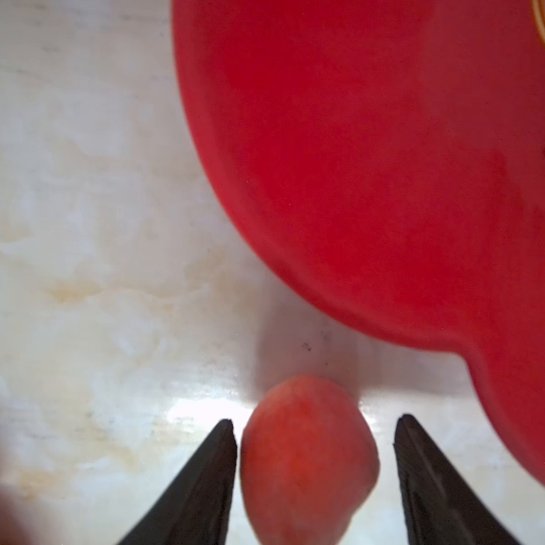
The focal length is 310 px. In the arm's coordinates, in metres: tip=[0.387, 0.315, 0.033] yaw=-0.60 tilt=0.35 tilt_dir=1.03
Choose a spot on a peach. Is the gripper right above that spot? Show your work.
Peach: at (306, 462)
Spot straight below the gripper: (312, 433)
Offset right in the picture ~ -0.001 m
Offset up in the picture ~ 0.003 m
Picture right, in the arm's axes = (cos(yaw), sin(yaw)) = (cos(-0.60), sin(-0.60)) = (0.825, -0.565)
Picture up, in the arm's axes = (-sin(yaw), cos(yaw)) = (0.565, 0.825)
Move = offset right * picture right + offset up * picture up = -0.001 * (0.825, -0.565) + 0.003 * (0.565, 0.825) = (0.001, 0.003) m
Target = tip + move = (0.387, 0.315) + (0.001, 0.003) = (0.388, 0.318) m
Distance to move = sqrt(0.001**2 + 0.003**2) = 0.003 m
Lined up (within 0.02 m)? 0.003 < 0.02, so yes
